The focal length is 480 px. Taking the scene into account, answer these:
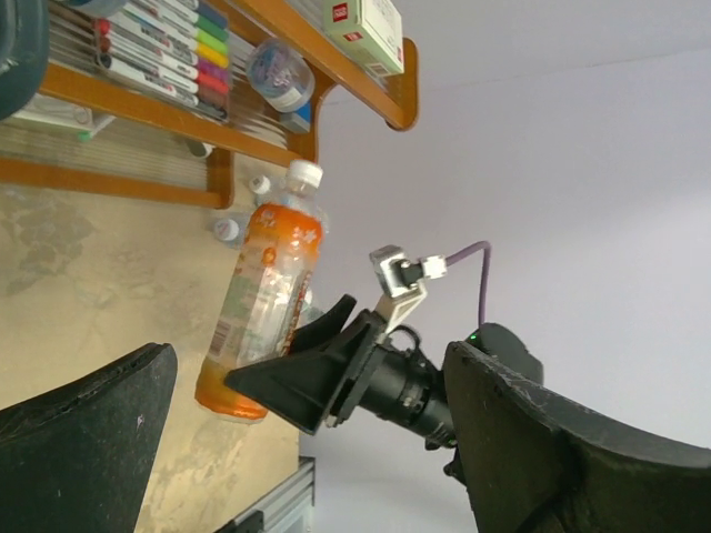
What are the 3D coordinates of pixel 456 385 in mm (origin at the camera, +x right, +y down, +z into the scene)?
(28, 33, 135)

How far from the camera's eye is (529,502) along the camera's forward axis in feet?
0.287

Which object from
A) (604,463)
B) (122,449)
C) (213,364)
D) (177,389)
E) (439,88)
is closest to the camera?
(604,463)

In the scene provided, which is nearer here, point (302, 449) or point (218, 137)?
point (218, 137)

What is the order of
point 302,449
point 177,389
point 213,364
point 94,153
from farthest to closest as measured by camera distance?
point 302,449, point 177,389, point 94,153, point 213,364

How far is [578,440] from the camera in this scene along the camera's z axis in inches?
2.98

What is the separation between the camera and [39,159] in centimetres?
44.3

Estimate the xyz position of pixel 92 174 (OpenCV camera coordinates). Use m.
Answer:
(-0.277, -0.097, 0.489)

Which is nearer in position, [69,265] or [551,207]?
[69,265]

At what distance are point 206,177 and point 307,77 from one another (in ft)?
0.767

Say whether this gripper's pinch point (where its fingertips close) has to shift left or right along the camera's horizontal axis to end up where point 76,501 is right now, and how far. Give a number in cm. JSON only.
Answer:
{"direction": "left", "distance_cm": 3.8}

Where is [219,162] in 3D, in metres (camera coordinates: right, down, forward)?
(-0.195, -0.148, 0.674)

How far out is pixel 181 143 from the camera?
62.4 centimetres

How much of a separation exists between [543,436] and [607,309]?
32.11 inches

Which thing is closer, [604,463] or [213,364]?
[604,463]

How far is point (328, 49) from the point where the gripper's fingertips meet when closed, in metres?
0.300

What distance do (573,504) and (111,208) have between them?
0.562 m

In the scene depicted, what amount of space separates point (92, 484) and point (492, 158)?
2.834 feet

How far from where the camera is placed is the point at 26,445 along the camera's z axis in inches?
2.85

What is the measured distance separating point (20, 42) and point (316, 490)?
40.49 inches

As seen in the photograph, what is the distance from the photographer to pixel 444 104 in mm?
901

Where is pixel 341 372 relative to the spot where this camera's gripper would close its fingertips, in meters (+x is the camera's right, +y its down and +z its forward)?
(0.004, 0.055, 0.215)

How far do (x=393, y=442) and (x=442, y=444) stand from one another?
538 mm

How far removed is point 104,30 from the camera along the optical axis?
32.8cm

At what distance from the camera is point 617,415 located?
79.4 cm

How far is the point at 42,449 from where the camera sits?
0.077m

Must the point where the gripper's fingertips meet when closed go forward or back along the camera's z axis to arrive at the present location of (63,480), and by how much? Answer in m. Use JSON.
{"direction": "back", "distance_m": 0.065}
